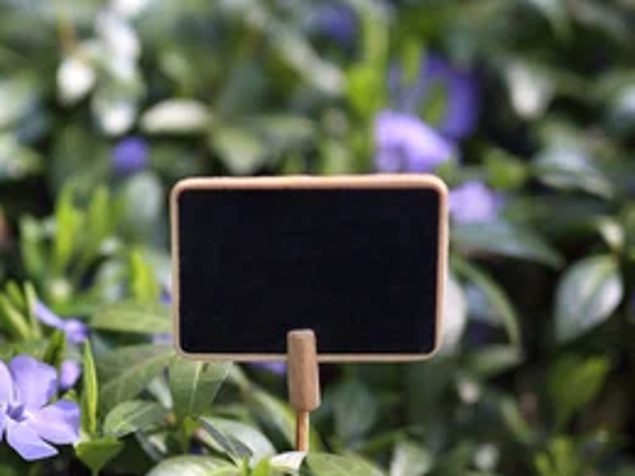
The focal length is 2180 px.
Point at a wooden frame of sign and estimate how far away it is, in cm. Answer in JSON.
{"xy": [312, 263], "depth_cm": 57.7}
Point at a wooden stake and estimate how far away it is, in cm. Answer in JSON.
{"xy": [302, 408], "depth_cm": 57.8}
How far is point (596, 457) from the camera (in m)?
0.703
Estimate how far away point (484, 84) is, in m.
0.855
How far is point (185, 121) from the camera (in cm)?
77.5
